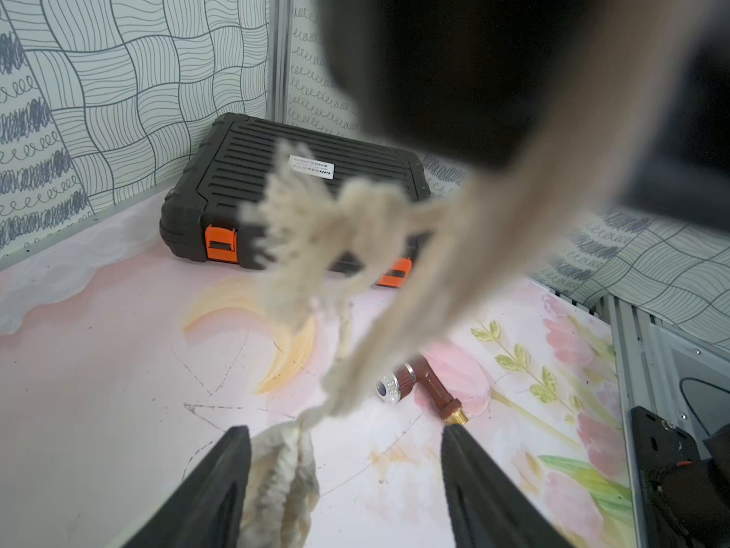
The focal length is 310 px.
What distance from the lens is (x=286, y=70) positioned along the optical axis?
61.0 centimetres

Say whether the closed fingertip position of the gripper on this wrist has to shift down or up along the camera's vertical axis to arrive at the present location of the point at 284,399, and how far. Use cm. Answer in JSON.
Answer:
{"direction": "down", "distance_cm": 7.5}

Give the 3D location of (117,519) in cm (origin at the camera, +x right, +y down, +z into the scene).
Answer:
(-19.4, 17.9, 23.2)

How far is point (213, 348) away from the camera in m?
0.33

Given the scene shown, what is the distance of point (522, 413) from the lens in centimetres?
38.7

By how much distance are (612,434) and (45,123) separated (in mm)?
755

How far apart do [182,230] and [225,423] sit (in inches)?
8.15

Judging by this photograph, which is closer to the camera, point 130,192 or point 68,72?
point 68,72

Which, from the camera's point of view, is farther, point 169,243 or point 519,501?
point 169,243

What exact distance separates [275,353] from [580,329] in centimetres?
46.9

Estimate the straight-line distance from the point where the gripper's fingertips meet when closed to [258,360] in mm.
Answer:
272

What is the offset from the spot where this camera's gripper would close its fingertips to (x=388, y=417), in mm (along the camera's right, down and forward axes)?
(30, 97, 244)

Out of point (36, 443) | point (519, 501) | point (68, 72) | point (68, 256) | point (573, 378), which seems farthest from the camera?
point (573, 378)

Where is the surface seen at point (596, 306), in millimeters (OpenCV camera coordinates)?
(428, 56, 605)

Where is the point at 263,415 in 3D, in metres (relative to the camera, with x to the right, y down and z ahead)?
(-0.103, 0.132, 0.306)

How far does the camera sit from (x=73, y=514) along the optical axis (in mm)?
226

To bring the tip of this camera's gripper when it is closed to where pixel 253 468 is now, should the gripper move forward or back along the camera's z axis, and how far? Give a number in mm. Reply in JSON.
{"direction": "forward", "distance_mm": 19}

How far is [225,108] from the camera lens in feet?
1.80

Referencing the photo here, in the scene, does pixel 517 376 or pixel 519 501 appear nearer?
pixel 519 501

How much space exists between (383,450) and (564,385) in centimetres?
27.2

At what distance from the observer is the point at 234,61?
517mm

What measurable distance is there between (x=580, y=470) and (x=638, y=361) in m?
0.23

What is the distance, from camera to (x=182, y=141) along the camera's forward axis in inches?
19.57

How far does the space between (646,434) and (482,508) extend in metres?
0.47

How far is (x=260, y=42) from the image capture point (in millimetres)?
553

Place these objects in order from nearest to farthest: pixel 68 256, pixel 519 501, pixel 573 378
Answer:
pixel 519 501, pixel 68 256, pixel 573 378

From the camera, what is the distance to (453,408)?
1.111 ft
